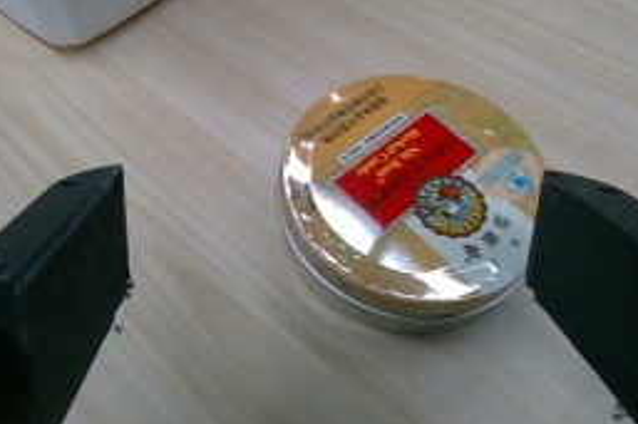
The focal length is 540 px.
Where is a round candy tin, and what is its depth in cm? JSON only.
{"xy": [413, 174], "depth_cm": 14.2}
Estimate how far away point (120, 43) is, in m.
0.204
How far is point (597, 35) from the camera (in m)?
0.204
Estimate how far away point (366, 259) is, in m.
0.130
